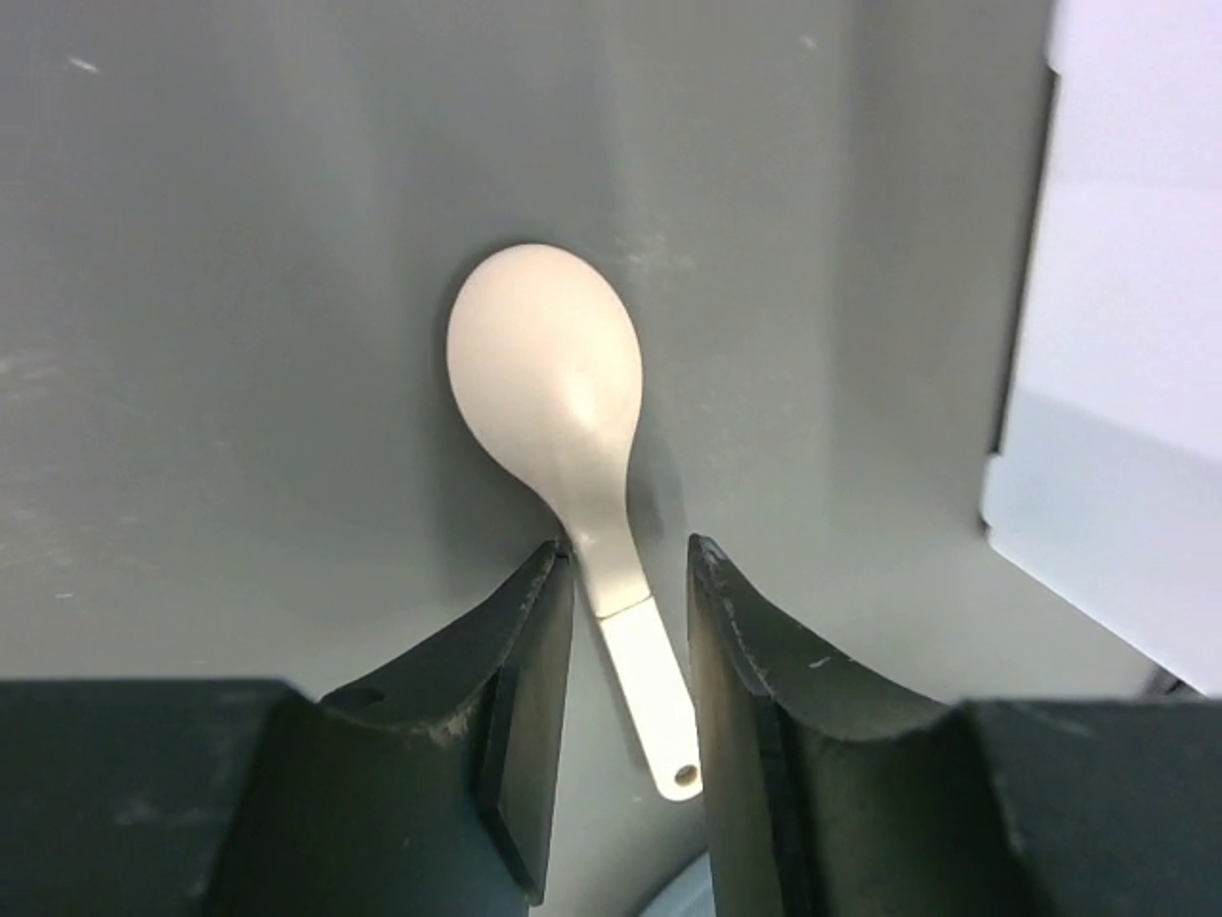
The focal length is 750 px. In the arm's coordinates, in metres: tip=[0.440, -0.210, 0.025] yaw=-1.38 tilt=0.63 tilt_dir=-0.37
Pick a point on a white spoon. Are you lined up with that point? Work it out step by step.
White spoon: pixel (541, 348)
Where the gripper would land if it went straight down: (625, 555)
Error right in the picture ≈ -0.017 m
Error up in the picture ≈ 0.044 m
Picture right, in the arm's axes = (cos(yaw), sin(yaw)) = (cos(-1.38), sin(-1.38)) = (0.190, -0.982)
Picture up, in the arm's axes = (-sin(yaw), cos(yaw)) = (0.982, 0.190)
Move = error right × picture right + error up × picture up = -0.017 × (0.190, -0.982) + 0.044 × (0.982, 0.190) = (0.040, 0.025) m
Target = tip + move = (0.440, -0.210) + (0.040, 0.025) = (0.480, -0.185) m
Length of the move = √(0.040² + 0.025²) = 0.047 m
Lined up (within 0.02 m)? 0.047 ≥ 0.02, so no
